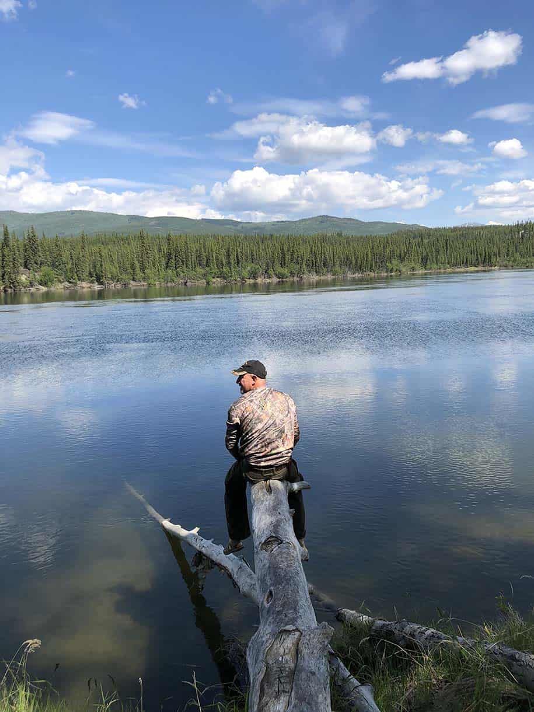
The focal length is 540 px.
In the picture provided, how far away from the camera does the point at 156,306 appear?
6956 cm

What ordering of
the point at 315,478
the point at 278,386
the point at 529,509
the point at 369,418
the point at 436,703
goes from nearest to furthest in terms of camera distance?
the point at 436,703, the point at 529,509, the point at 315,478, the point at 369,418, the point at 278,386

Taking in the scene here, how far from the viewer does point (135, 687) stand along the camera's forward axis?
599 centimetres

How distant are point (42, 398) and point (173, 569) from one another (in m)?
13.3

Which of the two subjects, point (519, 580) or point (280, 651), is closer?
point (280, 651)

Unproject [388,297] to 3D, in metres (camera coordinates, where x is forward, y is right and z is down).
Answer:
(69.00, 15.48, -7.45)

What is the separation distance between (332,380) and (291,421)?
14.2 metres

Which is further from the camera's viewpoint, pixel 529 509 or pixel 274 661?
pixel 529 509

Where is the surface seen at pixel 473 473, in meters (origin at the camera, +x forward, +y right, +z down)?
(11.33, 4.31, 2.45)

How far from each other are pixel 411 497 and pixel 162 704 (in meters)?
6.04

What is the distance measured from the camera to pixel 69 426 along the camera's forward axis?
16.2 metres

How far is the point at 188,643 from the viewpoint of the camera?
6.66 metres

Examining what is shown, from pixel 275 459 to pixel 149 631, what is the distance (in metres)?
2.80

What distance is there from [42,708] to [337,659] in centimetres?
288

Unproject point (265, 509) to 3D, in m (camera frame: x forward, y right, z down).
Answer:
(6.23, -0.02, 1.76)

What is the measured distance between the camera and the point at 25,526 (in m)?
9.83

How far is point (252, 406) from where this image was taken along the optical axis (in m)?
6.64

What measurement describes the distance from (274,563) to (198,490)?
613 cm

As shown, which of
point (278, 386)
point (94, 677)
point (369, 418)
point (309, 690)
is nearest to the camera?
point (309, 690)

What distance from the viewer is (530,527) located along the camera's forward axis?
8883 mm

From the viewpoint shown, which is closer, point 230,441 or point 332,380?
point 230,441

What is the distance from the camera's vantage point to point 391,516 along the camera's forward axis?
9.51m

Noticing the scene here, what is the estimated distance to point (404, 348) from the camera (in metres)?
27.7
